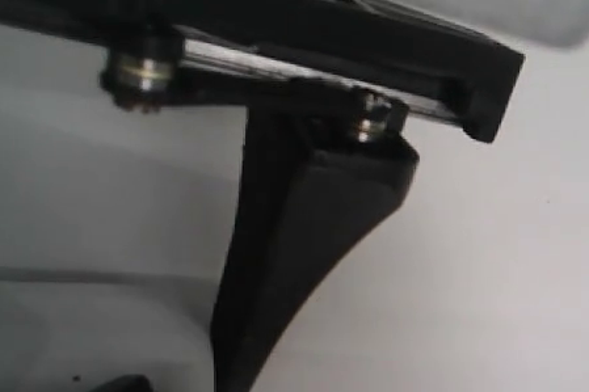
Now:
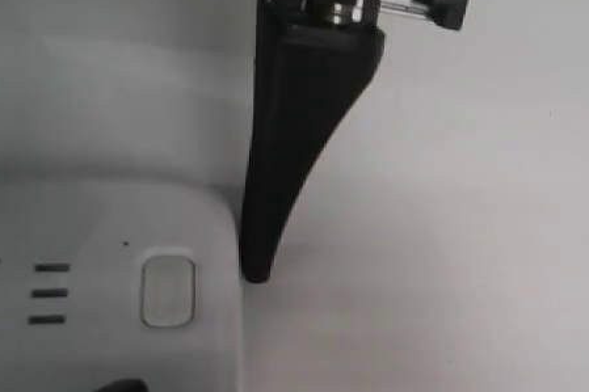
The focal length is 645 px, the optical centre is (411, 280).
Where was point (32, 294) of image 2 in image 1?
out of view
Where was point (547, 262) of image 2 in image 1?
[588, 348]
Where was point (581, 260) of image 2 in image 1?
out of view
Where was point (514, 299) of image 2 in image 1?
out of view
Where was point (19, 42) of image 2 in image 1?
out of view
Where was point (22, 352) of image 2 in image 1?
out of view
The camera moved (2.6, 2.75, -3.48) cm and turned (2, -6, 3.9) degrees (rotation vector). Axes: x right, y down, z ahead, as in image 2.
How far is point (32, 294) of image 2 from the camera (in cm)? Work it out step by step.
In image 1: out of view, so can't triangulate
Depth by eye: about 14.8 cm
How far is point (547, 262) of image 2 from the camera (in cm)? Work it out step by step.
In image 1: (588, 348)
Lens distortion: small
Corrected for the turn = (588, 348) rotated by (-2, 6, -3.9) degrees = (669, 359)
Parallax in x = 669 - 547 = 122 px
Pixels from centre = 669 - 411 = 258 px
Depth = (focal length * move right - pixels from centre * move ahead) / parallax = (645 * 2.6 - 258 * (-3.48)) / 122 = (1677 - (-897.84)) / 122 = 2574.84 / 122 = 21.1 cm
